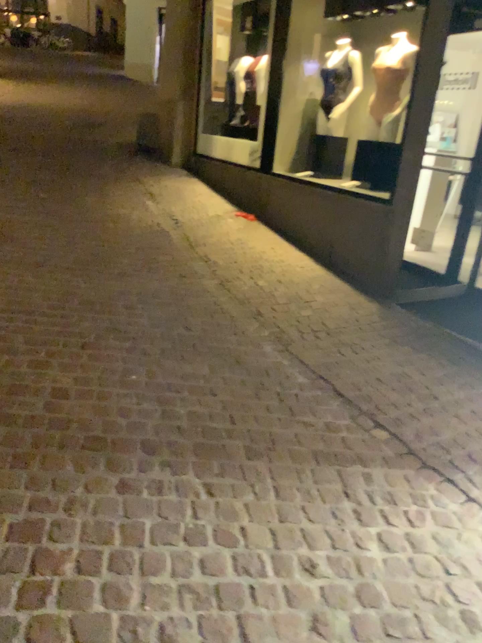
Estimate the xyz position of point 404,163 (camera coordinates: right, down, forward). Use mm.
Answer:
(1176, -1083, 3779)

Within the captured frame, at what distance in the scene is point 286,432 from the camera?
2.37 meters

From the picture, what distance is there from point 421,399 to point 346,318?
0.93m

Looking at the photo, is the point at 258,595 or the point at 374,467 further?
the point at 374,467

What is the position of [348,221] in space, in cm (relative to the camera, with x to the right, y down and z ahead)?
(91, -78, 441)

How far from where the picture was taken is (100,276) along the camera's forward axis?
3.56 meters

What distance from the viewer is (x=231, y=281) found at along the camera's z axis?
3938 millimetres

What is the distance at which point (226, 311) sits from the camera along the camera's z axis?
345 cm

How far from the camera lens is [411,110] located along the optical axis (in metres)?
3.69

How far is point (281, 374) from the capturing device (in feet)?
9.36

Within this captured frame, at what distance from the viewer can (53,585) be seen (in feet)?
4.74

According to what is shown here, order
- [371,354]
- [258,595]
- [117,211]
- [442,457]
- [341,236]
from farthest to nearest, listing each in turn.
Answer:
1. [117,211]
2. [341,236]
3. [371,354]
4. [442,457]
5. [258,595]

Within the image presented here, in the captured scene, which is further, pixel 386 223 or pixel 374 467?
pixel 386 223

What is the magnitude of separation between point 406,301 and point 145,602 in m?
3.12

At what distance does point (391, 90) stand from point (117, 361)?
3.33m

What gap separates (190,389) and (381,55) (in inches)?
134

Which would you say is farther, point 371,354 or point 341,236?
point 341,236

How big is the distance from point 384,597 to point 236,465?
0.71m

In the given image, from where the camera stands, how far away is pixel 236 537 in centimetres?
175

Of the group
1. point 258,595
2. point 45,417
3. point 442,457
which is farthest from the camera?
point 442,457

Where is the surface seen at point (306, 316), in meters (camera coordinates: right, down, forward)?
(0.45, 0.01, 3.57)

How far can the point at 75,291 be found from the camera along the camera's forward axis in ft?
10.7

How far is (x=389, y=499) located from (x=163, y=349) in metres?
1.36
